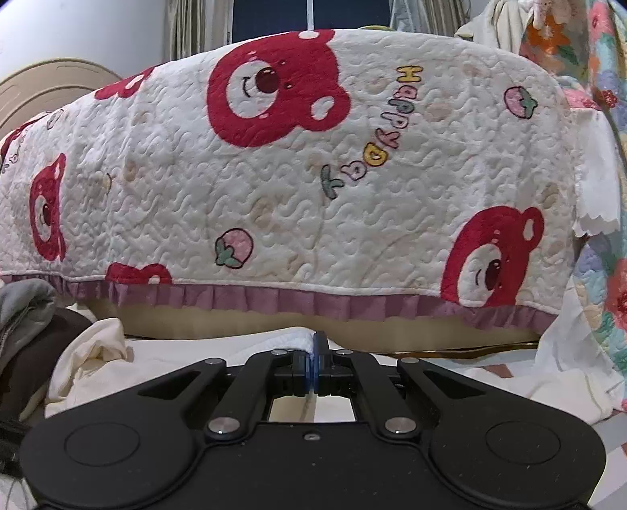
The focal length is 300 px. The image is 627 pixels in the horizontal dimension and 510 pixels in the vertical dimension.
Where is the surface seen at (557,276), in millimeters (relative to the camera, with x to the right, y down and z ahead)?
(467, 33, 433)

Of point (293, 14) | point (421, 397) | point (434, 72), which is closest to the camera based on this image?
point (421, 397)

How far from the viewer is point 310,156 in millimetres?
433

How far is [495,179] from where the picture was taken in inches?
15.70

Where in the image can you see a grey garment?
[22,310]

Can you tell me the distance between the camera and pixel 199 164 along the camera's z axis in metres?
0.445

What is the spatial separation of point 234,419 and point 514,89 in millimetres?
581

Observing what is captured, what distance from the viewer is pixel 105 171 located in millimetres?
460

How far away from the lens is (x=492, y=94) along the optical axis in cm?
38.0

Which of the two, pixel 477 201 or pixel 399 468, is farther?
pixel 477 201

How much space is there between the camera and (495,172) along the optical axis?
397 mm

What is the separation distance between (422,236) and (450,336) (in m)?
0.197

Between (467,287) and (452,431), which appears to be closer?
(452,431)

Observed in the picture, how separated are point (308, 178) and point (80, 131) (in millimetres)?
516

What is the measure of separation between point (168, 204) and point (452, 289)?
0.492 metres

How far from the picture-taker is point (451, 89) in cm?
39.0

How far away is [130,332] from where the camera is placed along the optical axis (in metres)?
0.561

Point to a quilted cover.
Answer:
[315, 185]

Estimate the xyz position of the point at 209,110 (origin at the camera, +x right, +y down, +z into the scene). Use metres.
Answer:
(-0.169, -0.239, 0.434)
